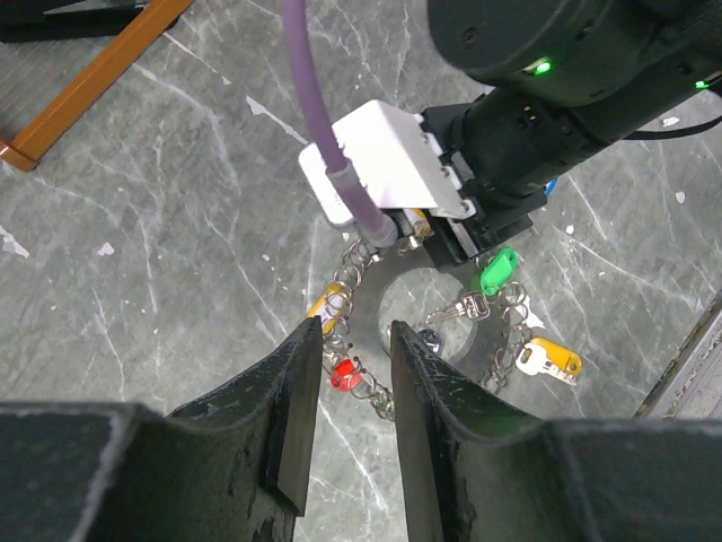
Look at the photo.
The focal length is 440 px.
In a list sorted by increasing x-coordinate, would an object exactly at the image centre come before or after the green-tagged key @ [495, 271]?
Before
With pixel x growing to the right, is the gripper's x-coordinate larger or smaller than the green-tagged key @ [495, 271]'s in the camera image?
Smaller
